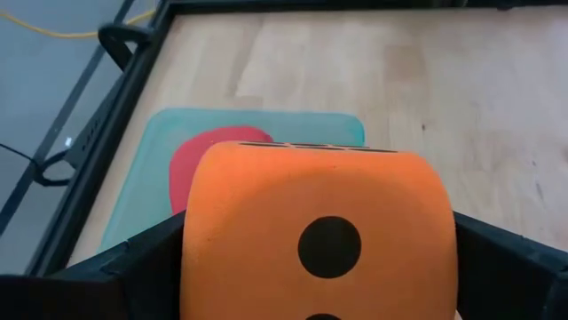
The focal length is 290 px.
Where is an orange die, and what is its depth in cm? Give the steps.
Position in the image: (320, 204)
Opposite edges: (184, 230), (455, 230)
Apparent size = 455 - 184 = 271 px
Real size ≈ 7.2 cm
Distance from the camera = focal length × real size / apparent size = 290 × 7.2 / 271 = 7.7 cm
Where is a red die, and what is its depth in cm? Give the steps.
Position in the image: (209, 156)
Opposite edges: (184, 230), (455, 230)
Apparent size = 455 - 184 = 271 px
Real size ≈ 7.2 cm
Distance from the camera = focal length × real size / apparent size = 290 × 7.2 / 271 = 7.7 cm
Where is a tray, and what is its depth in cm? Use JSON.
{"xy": [265, 120], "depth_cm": 30.9}
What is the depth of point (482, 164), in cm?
26.8
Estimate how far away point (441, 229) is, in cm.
7.6
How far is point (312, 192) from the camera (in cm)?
7.4
